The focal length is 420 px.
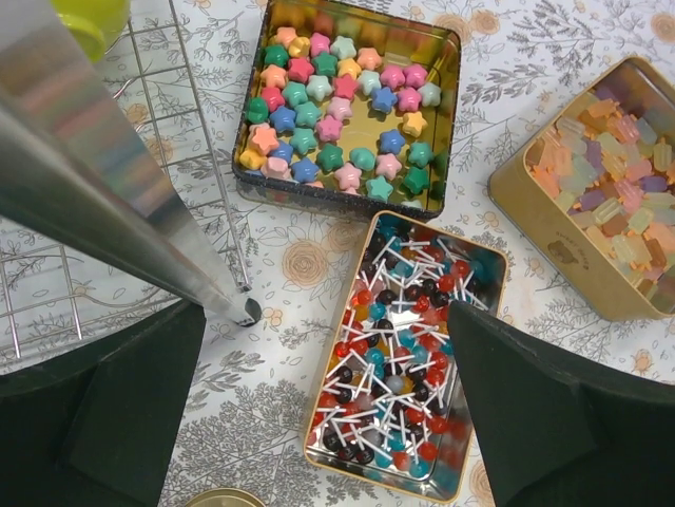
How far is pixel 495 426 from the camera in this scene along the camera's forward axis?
10.8cm

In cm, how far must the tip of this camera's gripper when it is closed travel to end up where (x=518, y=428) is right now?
7.4

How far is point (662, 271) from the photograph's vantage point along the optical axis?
0.383 m

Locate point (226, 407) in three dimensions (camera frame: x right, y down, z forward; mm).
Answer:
(-80, 117, 321)

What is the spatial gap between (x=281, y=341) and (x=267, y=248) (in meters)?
0.078

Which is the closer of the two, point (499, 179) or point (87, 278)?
point (87, 278)

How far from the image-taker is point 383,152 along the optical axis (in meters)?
0.379

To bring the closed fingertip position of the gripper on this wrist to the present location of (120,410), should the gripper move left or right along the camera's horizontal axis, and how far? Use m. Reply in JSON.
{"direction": "left", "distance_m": 0.045}

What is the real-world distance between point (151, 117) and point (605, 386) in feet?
1.247

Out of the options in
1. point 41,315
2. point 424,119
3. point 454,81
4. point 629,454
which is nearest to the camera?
point 629,454

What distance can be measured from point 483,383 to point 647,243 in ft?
1.239

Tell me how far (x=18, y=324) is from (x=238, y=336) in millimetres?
166

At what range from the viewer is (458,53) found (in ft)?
1.166

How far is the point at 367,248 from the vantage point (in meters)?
0.340

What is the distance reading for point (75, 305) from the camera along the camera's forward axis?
0.318 m

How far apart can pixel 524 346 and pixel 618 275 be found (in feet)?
0.961

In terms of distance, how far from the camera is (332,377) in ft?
1.062

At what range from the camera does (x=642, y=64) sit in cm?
37.5

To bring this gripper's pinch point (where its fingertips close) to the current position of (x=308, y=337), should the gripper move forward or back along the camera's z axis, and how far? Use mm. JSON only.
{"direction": "forward", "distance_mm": 191}

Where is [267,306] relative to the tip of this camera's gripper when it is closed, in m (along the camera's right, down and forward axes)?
(-0.050, 0.023, 0.192)

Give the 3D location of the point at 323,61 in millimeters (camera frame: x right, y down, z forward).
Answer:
(-5, -177, 373)

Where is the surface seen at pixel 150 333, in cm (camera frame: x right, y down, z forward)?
(-4.6, 2.0, 10.6)

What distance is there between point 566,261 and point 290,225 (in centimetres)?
24.4

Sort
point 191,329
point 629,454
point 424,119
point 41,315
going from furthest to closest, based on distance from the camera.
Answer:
point 424,119 → point 41,315 → point 191,329 → point 629,454

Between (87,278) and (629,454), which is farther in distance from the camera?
(87,278)

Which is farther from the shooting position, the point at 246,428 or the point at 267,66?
the point at 267,66

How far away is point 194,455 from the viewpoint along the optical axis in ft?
1.022
